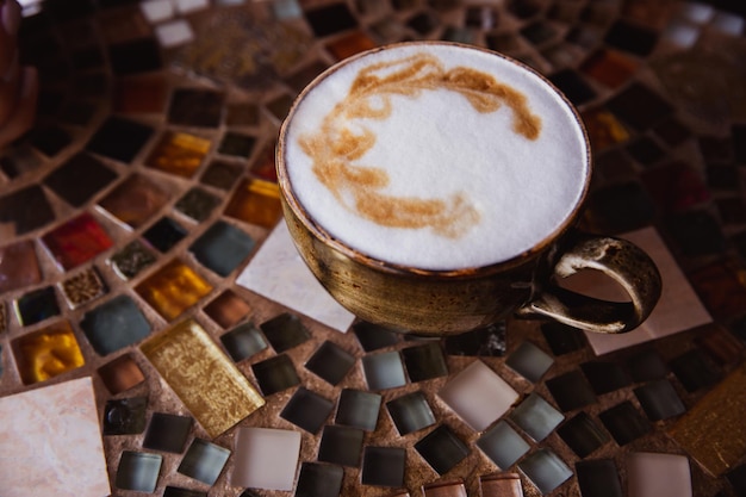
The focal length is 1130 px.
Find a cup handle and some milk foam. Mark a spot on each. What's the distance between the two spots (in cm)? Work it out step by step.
Cup handle: pixel (591, 308), depth ≈ 36.1 cm
Milk foam: pixel (446, 163), depth ≈ 35.7 cm
Gap across the image ≈ 6.5 cm
Depth gap = 36.1 - 35.7 = 0.4 cm
Distance = √(gap across the image² + depth gap²) = √(6.5² + 0.4²) = 6.5 cm
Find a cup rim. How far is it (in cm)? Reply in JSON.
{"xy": [411, 269], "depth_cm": 33.2}
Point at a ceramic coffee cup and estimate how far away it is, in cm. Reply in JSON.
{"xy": [437, 278], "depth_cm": 33.2}
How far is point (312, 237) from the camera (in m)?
0.34
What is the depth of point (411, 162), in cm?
35.8
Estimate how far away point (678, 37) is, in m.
0.48
